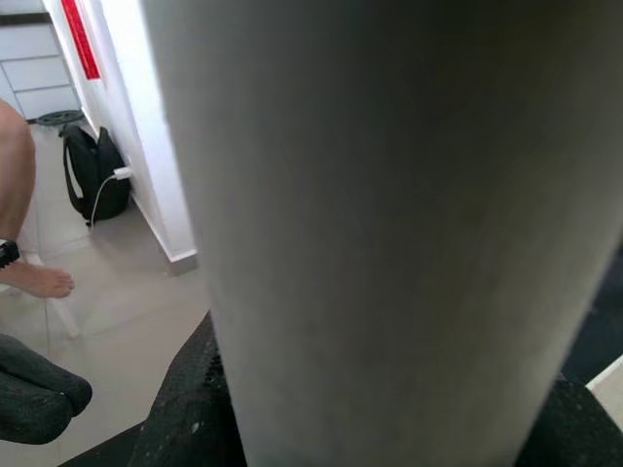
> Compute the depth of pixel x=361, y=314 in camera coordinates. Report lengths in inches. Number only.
2.0
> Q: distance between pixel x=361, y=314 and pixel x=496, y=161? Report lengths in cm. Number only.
2.5
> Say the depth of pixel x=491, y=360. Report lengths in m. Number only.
0.055
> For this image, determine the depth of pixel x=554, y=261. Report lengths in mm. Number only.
49
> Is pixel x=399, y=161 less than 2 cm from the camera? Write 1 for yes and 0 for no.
0
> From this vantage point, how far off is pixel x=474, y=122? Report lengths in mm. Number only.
40
